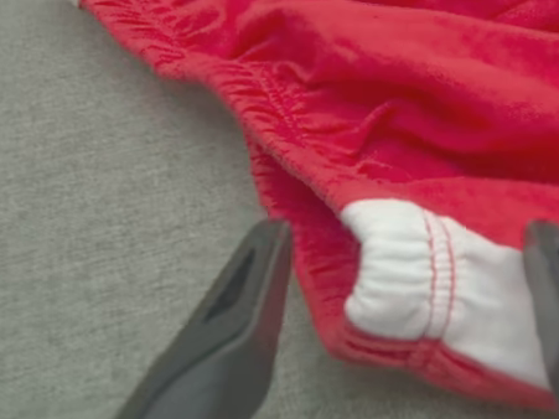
What's the depth to the spot at pixel (x=144, y=300)? [m]
0.152
Need depth of the spot at pixel (x=213, y=197) from the camera. [m]
0.168
Distance between the spot at pixel (x=213, y=197) and the spot at pixel (x=325, y=231) please
[m]
0.039
the depth at the spot at pixel (x=286, y=172)? [m]
0.156
